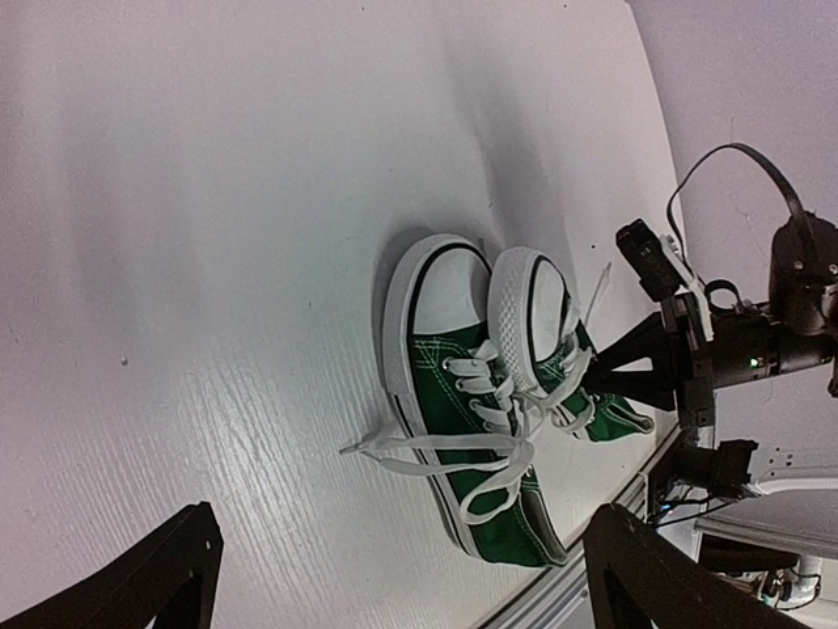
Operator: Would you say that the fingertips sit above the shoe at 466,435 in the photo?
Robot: no
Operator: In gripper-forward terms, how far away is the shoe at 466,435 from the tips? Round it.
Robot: 6in
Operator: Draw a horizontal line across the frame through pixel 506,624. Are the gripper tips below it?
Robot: no
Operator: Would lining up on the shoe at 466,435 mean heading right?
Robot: yes
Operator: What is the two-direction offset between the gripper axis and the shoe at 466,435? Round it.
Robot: 1in to the right, 4in down
